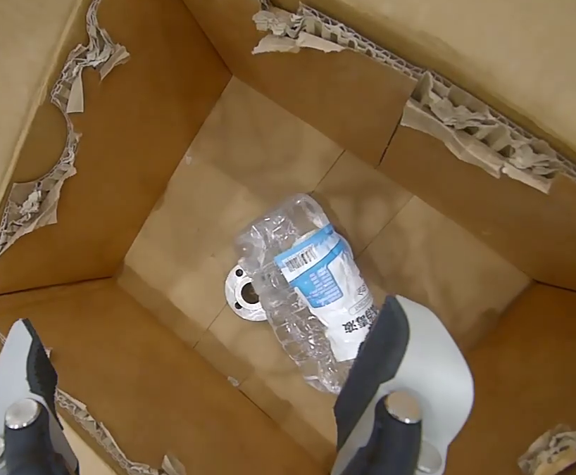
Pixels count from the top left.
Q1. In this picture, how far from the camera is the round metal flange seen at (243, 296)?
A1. 11.9 inches

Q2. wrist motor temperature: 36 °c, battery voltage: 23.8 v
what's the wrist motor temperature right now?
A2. the wrist motor is at 36 °c.

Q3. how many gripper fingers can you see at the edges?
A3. two

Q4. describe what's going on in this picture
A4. a gripper is looking down into a torn cardboard box with a crushed clear plastic bottle lying partly over a round flange-like part at the bottom.

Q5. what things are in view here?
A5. a crumpled clear plastic bottle with a blue and white label, a round silvery ring with holes, a cardboard box with torn edges, and two gripper fingers.

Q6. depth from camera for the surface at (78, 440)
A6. 6.4 inches

